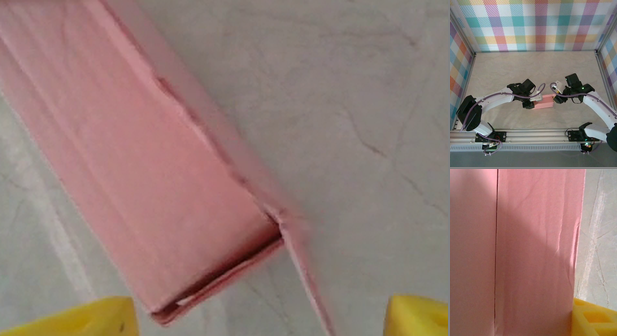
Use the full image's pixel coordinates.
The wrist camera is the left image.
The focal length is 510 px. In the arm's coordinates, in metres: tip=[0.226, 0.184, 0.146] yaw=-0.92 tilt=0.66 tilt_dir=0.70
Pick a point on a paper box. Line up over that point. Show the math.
Paper box: at (104, 105)
Spot straight below the gripper: (272, 271)
Offset right in the image: about -0.041 m
Offset up in the image: about 0.050 m
Image right, in the arm's axes = (cos(yaw), sin(yaw)) = (cos(-0.92), sin(-0.92)) = (0.606, -0.796)
Image up, in the arm's axes = (-sin(yaw), cos(yaw)) = (0.796, 0.606)
Move = offset right * image right + offset up * image up = -0.041 * (0.606, -0.796) + 0.050 * (0.796, 0.606) = (0.015, 0.063) m
Goal = tip + move = (0.226, 0.184) + (0.015, 0.063) = (0.241, 0.247) m
Length of the move = sqrt(0.015^2 + 0.063^2) = 0.065 m
Already lined up (within 0.02 m)? 0.065 >= 0.02, so no
